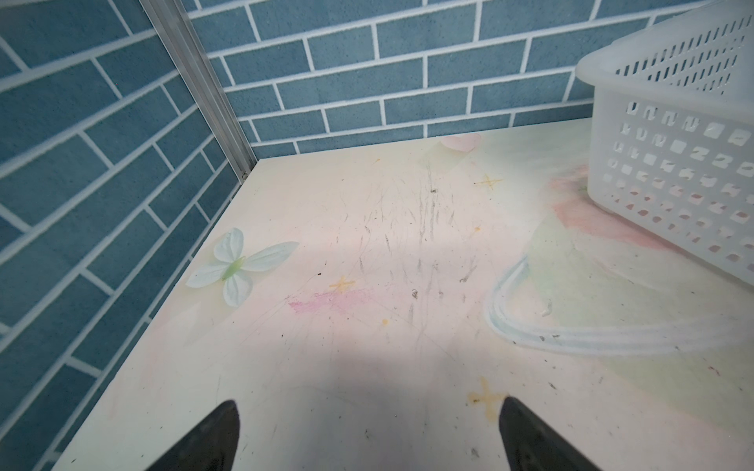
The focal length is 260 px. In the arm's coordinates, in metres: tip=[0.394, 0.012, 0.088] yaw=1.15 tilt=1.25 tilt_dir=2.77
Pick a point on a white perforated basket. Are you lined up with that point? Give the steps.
White perforated basket: at (673, 162)
Going straight down, the gripper lands at: (389, 450)
Offset right in the picture ≈ 0.203 m
Offset up in the picture ≈ 0.130 m
Picture right, in the arm's axes = (cos(yaw), sin(yaw)) = (cos(1.15), sin(1.15)) = (0.408, 0.913)
Picture up, in the arm's axes = (-sin(yaw), cos(yaw)) = (-0.913, 0.408)
Move = offset right · picture right + offset up · picture up = 0.203 · (0.408, 0.913) + 0.130 · (-0.913, 0.408) = (-0.036, 0.238) m
New position = tip + move = (0.394, 0.012) + (-0.036, 0.238) = (0.358, 0.250) m
Distance to move = √((-0.036)² + 0.238²) = 0.241 m
Lined up (within 0.02 m)? 0.241 ≥ 0.02, so no
